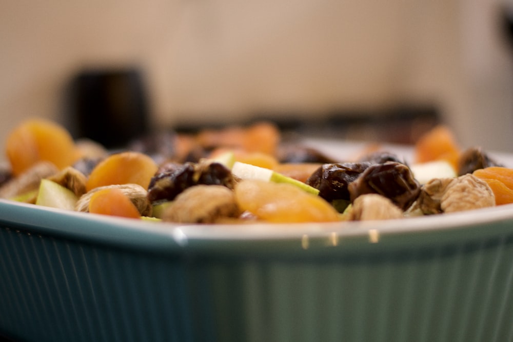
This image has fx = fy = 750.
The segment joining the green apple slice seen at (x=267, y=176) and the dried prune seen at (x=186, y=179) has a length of 0.040 m.
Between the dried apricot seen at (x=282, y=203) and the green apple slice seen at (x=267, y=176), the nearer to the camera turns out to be the dried apricot.
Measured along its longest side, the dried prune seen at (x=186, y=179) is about 0.036 m.
